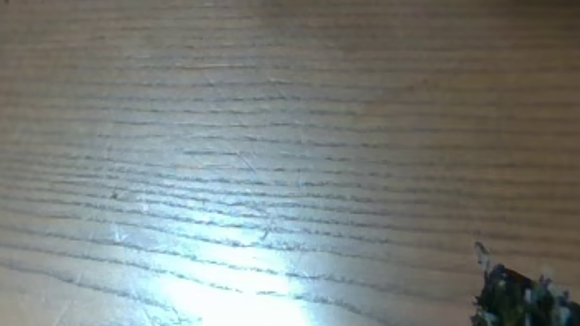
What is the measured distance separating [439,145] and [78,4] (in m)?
0.14

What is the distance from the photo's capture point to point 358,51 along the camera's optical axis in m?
0.19

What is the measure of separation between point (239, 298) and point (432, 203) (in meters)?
0.08

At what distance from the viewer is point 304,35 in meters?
0.19

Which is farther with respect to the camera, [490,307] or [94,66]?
[94,66]

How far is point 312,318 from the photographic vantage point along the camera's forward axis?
221 mm

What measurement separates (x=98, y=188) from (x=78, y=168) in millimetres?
12

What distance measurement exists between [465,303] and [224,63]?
12.6 centimetres

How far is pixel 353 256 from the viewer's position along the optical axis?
8.36 inches

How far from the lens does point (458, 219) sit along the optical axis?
8.09 inches

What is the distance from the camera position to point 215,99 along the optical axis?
0.655 feet

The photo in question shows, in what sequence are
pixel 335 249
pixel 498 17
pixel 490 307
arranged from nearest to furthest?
pixel 490 307
pixel 498 17
pixel 335 249

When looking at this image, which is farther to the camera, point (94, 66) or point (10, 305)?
point (10, 305)

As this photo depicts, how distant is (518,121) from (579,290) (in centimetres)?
6.5

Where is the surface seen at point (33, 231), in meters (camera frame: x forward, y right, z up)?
(0.221, -0.112, -0.030)

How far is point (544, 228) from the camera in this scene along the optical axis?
0.20m

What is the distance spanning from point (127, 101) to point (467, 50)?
0.12 metres

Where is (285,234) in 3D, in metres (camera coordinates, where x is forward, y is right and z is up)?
(0.212, -0.002, -0.028)

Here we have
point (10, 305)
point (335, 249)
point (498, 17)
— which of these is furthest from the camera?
point (10, 305)

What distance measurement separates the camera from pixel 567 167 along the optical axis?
19.8cm

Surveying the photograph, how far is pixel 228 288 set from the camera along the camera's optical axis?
0.723 feet

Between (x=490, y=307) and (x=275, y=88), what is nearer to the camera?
(x=490, y=307)

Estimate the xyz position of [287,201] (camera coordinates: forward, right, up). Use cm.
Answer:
(20.9, -0.2, -1.5)
